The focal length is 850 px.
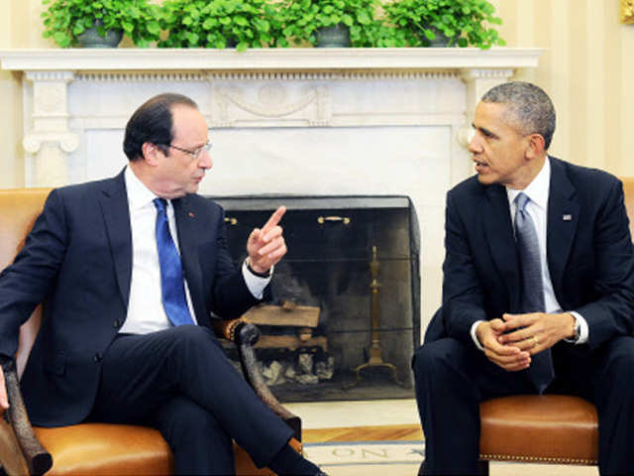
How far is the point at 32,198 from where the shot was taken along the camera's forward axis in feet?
7.99

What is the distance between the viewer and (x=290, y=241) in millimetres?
3885

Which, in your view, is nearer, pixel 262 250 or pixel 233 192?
pixel 262 250

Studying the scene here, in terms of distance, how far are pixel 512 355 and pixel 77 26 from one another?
8.30 feet

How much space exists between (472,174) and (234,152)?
114 cm

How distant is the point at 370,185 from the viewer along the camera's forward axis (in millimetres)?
4059

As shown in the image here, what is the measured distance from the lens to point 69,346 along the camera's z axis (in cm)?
214

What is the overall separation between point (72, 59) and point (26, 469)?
91.6 inches

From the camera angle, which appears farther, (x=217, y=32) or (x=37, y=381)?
(x=217, y=32)

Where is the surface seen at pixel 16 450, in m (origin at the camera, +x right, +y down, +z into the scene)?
(-0.66, 0.47, 1.86)

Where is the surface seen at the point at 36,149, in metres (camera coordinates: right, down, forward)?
(-1.25, -0.40, 3.79)

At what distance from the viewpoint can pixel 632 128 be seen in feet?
13.6

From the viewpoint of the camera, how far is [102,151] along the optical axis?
12.9 ft

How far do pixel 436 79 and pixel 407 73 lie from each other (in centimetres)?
14

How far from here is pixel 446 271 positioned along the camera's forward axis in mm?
2408

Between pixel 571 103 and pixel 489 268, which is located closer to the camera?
pixel 489 268

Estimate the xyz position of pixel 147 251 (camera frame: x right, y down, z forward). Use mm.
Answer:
(-458, 36, 2291)

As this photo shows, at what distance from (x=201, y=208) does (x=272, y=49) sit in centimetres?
149

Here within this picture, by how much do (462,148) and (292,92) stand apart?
2.80 feet

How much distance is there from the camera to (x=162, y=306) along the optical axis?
226 centimetres

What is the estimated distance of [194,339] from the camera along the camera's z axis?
200 centimetres
